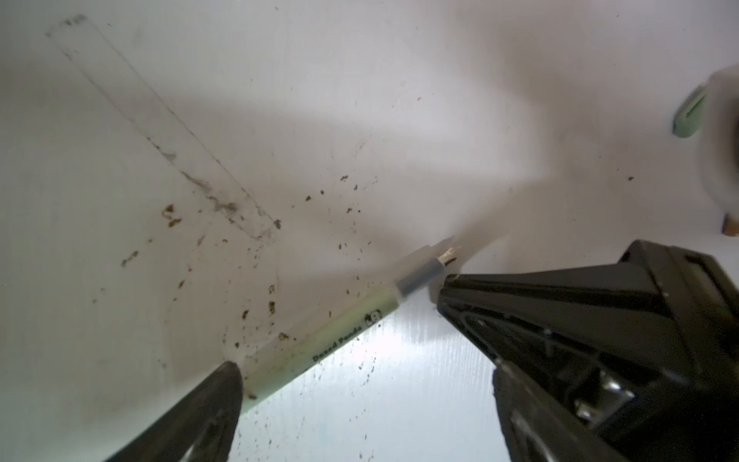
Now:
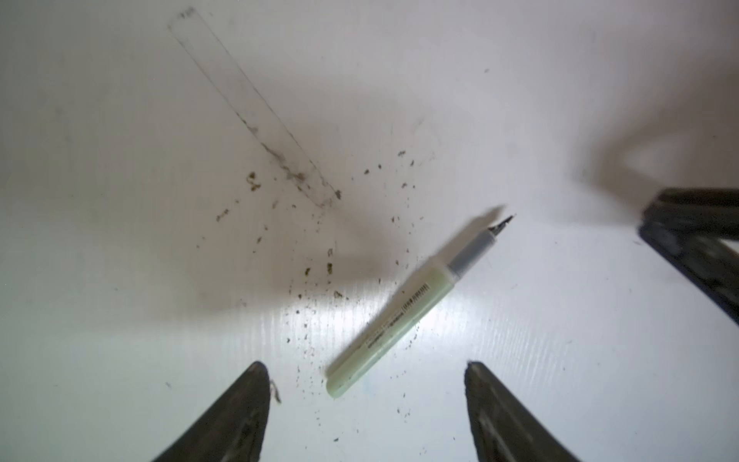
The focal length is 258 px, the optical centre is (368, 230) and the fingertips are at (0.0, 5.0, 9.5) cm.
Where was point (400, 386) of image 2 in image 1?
[361, 427]
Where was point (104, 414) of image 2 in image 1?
out of view
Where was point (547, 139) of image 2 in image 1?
[480, 164]
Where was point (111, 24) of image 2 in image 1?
out of view
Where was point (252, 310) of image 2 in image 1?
[175, 372]
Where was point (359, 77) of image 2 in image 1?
[293, 101]
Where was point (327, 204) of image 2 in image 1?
[265, 236]
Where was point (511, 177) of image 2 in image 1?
[452, 199]
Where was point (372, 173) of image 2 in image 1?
[314, 199]
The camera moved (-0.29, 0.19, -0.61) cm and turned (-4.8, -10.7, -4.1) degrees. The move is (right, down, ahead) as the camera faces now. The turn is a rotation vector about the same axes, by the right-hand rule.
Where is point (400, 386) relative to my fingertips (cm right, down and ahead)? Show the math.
In image 1: (361, 427)
Lens distortion: small
With the camera's turn undone = (361, 427) rotated by (4.8, 10.7, 4.1) degrees = (396, 397)
Disparity in y = 397 − 386 = 11 px
Pixels from centre = 397 − 230 = 167 px
Depth = (focal length × move down − pixels from centre × move ahead) / disparity = (258 × 0.19 − 167 × (-0.61)) / 11 = (49.02 − (-101.87)) / 11 = 150.89 / 11 = 13.7 cm
Right of the camera ≈ 1.7 cm
Down from the camera ≈ 7.8 cm
Offset = (right, down, depth) − fingertips = (1.7, 7.8, 13.7) − (0.0, 5.0, 9.5) = (1.7, 2.8, 4.2) cm
Between the fingers? no
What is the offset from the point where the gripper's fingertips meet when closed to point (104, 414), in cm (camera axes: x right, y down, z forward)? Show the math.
In image 1: out of view, so can't triangulate
Depth ≈ 11.8 cm
Right of the camera ≈ -12.2 cm
Down from the camera ≈ 7.9 cm
Offset = (right, down, depth) − fingertips = (-12.2, 7.9, 11.8) − (0.0, 5.0, 9.5) = (-12.2, 2.9, 2.3) cm
Between the fingers? no
